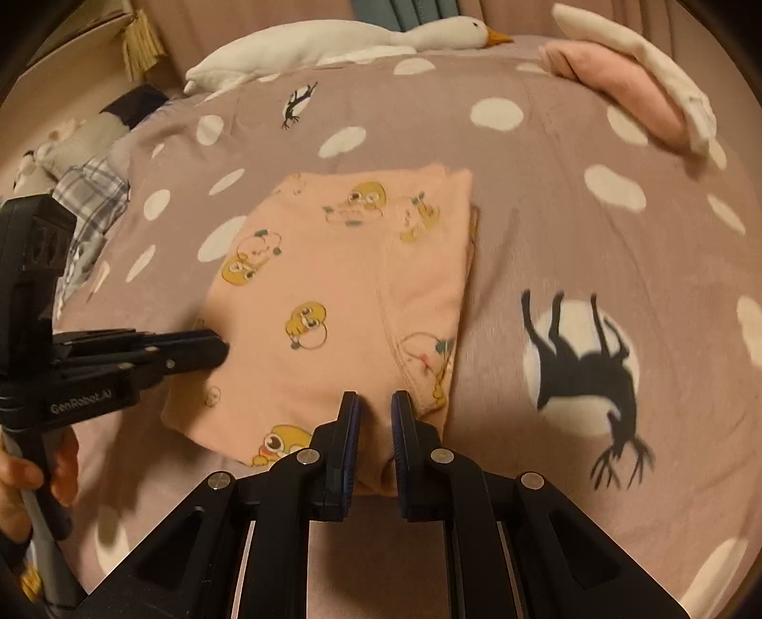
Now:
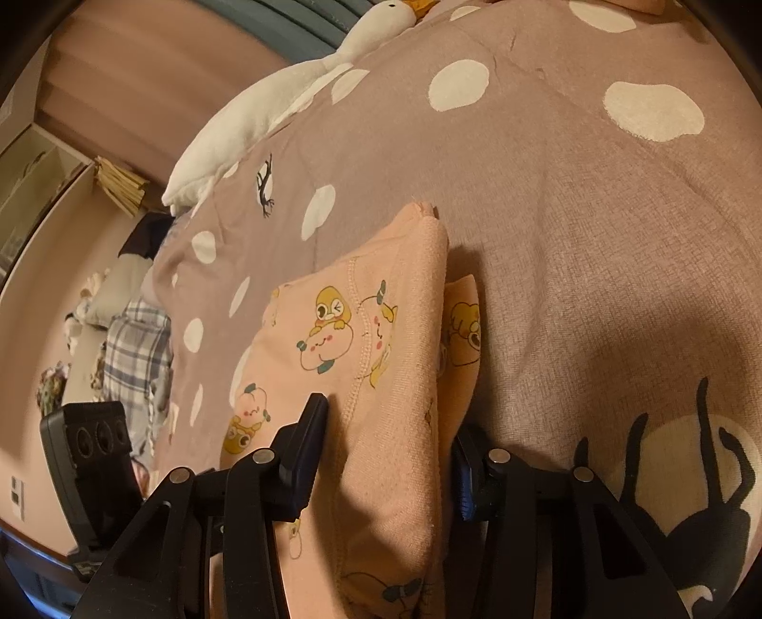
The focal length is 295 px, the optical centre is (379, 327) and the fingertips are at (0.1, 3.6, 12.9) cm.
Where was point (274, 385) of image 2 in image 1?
[292, 232]
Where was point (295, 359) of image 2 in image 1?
[318, 217]
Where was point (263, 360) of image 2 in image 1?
[280, 214]
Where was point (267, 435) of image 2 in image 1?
[276, 270]
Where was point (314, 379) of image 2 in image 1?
[340, 230]
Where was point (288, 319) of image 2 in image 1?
[313, 194]
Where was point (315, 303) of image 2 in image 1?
[351, 189]
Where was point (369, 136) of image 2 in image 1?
[412, 112]
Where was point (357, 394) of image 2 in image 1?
[388, 244]
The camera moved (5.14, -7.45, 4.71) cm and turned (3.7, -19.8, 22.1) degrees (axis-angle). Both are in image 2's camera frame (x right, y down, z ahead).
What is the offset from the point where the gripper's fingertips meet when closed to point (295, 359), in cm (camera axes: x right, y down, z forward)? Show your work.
Match in image 1: (318, 217)
Lens distortion: small
Without the rotation = (318, 217) rotated by (-3.7, 19.8, -22.1) degrees = (387, 251)
Disparity in y = 251 - 359 = -108 px
Pixels from centre = 251 - 327 = -76 px
Depth = (focal length × move down - pixels from centre × move ahead) / disparity = (295 × (-7.45) - (-76) × 4.71) / (-108) = (-2197.75 - (-357.96)) / (-108) = -1839.79 / (-108) = 17.0 cm
Right of the camera ≈ -5.0 cm
Down from the camera ≈ 1.9 cm
From the fingertips = (right, down, depth) - fingertips = (-5.0, 1.9, 17.0) - (0.1, 3.6, 12.9) = (-5.1, -1.7, 4.1) cm
Between the fingers? no
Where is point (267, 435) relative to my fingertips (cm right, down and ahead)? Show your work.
Match in image 1: (276, 270)
Lens distortion: too large to triangulate
Depth by eye ≈ 15.0 cm
Right of the camera ≈ -6.3 cm
Down from the camera ≈ 6.1 cm
From the fingertips = (right, down, depth) - fingertips = (-6.3, 6.1, 15.0) - (0.1, 3.6, 12.9) = (-6.4, 2.5, 2.1) cm
Between the fingers? no
